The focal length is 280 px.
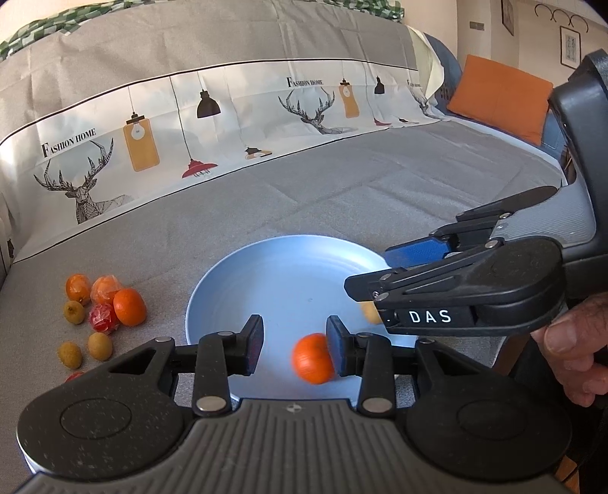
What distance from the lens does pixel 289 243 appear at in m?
0.31

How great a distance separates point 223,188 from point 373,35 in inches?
32.89

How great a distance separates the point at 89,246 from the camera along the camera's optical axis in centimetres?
35.7

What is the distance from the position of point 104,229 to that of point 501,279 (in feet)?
1.66

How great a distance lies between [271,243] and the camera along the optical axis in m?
0.30

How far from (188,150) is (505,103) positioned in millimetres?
1383

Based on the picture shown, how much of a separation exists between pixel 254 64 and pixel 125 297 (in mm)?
619

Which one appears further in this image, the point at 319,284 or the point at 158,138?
the point at 158,138

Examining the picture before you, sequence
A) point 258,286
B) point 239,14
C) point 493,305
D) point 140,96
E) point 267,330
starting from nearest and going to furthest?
point 493,305, point 267,330, point 258,286, point 140,96, point 239,14

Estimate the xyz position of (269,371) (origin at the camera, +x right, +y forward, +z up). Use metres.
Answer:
(-0.020, 0.206, -0.092)

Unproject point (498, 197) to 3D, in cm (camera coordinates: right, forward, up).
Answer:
(38.5, 43.0, 10.7)

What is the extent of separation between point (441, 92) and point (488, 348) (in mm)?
1364

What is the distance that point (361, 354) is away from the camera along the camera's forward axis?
0.10m

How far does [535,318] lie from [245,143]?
0.66m

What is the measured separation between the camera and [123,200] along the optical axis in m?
0.46

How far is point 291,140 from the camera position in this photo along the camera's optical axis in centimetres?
65.8

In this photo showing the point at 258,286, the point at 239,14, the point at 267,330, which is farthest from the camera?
the point at 239,14

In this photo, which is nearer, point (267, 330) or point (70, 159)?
point (267, 330)

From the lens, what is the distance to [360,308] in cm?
25.2

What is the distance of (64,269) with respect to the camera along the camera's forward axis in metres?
0.31

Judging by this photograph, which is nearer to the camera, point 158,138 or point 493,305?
point 493,305

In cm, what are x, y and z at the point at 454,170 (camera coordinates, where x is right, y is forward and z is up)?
(34.2, 52.5, 17.9)

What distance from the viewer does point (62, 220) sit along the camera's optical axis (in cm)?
40.9
